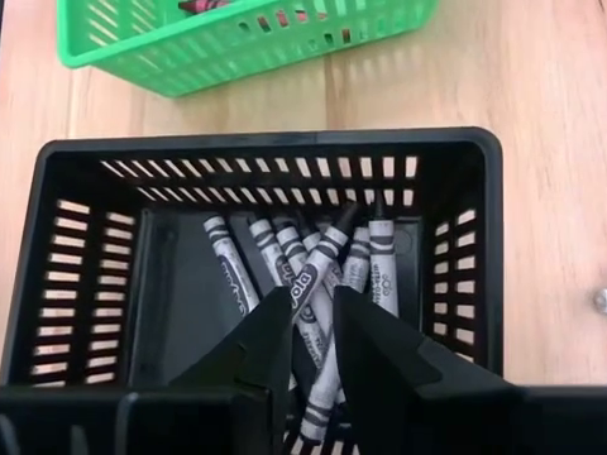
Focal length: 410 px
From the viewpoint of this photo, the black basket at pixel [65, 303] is 15.6 cm away.
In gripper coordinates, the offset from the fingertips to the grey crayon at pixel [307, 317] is 0.0 cm left, 2.7 cm down and 3.4 cm forward.
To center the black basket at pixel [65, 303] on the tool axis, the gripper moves 9.2 cm left and 2.6 cm down.
